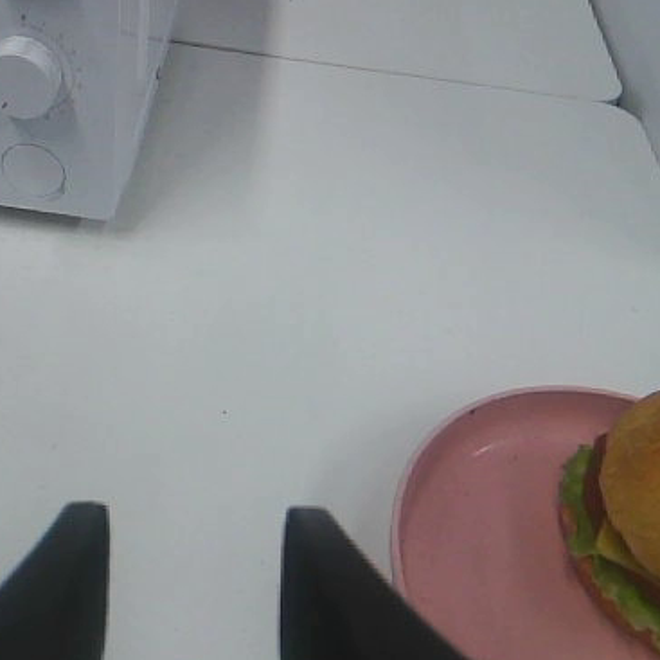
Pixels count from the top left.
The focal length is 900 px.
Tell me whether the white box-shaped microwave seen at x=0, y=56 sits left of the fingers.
yes
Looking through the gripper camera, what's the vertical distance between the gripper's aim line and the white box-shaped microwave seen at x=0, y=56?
Looks like 4.2 centimetres up.
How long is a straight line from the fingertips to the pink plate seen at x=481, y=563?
29.9 centimetres in a straight line.
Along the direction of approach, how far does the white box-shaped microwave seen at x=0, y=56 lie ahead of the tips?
That'd be 35.1 centimetres.
